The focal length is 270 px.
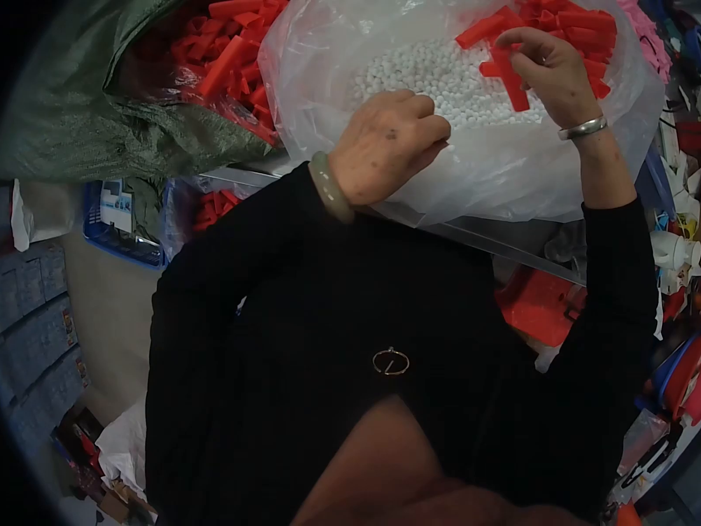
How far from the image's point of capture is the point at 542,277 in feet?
1.86

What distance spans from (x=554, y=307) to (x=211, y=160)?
2.715 ft

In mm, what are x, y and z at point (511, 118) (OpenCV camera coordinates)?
(220, -208, 290)

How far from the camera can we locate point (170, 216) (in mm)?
711

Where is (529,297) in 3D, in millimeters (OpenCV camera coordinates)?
(464, 93, 587)

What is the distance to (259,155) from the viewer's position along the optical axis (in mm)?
319

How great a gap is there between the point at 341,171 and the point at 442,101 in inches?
9.14

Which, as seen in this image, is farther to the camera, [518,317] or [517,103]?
[518,317]

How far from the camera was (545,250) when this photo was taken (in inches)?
14.86

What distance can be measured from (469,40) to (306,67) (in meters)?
0.22

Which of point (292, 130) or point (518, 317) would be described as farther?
point (518, 317)

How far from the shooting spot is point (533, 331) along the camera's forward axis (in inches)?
23.82

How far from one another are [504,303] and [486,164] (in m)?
0.48

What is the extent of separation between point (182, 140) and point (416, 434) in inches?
14.69

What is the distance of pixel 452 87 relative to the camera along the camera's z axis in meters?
0.29

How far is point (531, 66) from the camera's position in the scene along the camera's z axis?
0.495ft

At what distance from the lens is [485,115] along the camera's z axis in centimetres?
30.8

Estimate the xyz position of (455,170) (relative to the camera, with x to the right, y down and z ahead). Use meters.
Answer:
(0.117, -0.106, 0.278)

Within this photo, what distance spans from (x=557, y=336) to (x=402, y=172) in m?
0.74

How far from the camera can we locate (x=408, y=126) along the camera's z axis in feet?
0.59
